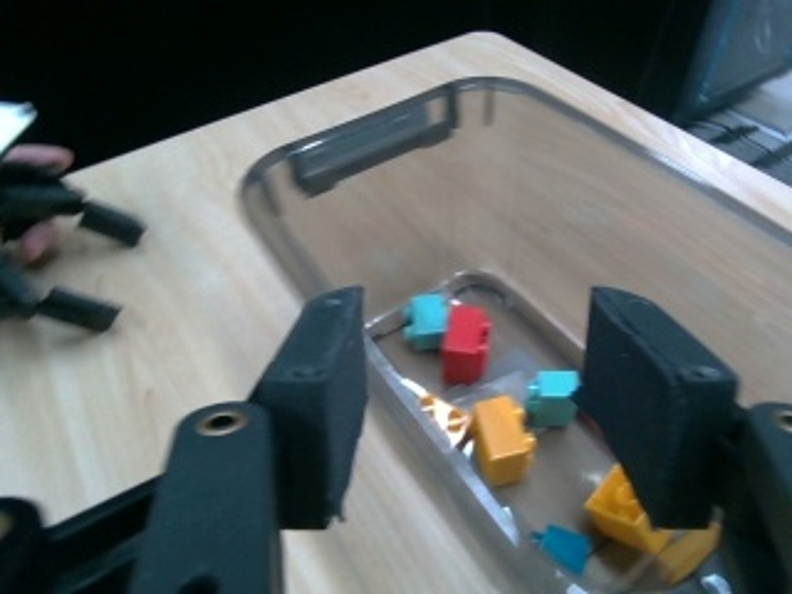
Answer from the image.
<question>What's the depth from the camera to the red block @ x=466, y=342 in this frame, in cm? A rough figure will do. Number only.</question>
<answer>29</answer>
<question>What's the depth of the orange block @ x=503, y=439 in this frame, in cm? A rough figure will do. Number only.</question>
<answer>25</answer>
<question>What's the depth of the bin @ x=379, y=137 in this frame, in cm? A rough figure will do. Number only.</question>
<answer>27</answer>
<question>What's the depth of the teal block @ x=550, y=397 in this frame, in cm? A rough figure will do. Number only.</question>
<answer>27</answer>
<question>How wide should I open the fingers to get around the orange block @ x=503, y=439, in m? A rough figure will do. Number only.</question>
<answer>0.03</answer>
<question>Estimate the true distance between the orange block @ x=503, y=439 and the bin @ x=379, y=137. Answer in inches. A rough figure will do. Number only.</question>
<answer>6</answer>
